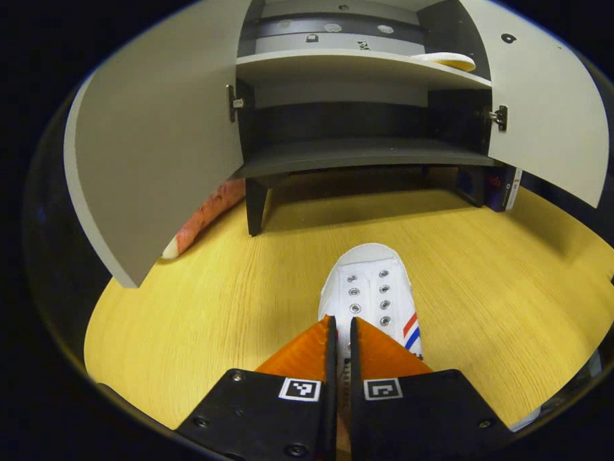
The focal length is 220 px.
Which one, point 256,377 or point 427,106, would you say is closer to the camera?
point 256,377

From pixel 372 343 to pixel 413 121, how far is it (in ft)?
2.072

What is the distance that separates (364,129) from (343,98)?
0.113 metres

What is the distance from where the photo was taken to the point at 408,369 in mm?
69

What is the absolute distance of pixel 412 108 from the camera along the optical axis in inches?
18.17

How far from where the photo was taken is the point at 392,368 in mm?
72

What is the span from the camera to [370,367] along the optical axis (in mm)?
75

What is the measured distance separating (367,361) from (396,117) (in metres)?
0.617

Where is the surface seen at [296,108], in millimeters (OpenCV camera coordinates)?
(-38, -334, 450)

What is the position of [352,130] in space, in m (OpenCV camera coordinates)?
(0.109, -0.297, 0.498)

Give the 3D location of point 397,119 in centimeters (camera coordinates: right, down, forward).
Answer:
(23.6, -35.0, 48.2)

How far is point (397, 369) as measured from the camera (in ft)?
0.230

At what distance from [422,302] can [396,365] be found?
207 millimetres

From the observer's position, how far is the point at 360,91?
428 millimetres

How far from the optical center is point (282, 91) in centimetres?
41.5

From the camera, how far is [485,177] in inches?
14.40

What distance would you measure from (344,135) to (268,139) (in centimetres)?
19.6

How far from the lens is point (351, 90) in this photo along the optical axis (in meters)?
0.426
